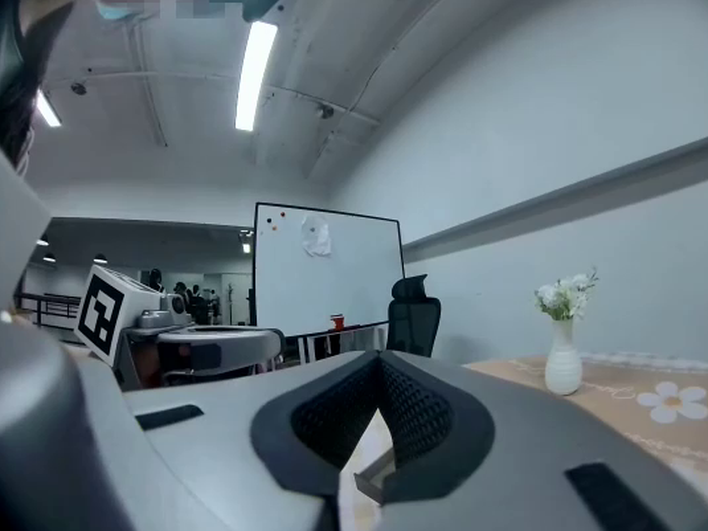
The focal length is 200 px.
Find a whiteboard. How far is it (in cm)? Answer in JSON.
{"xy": [299, 289], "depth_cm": 124.9}
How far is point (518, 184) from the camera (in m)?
0.996
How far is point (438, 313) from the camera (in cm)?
106.3
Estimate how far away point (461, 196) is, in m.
1.324
